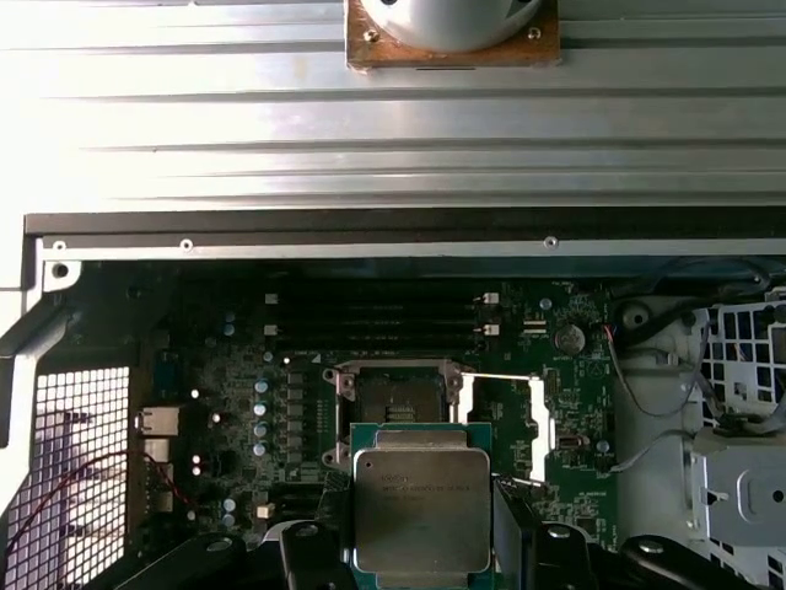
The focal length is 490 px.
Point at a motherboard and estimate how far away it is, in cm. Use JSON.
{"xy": [272, 365], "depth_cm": 32.9}
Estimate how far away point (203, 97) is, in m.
0.365
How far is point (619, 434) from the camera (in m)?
0.334
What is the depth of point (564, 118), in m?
0.360
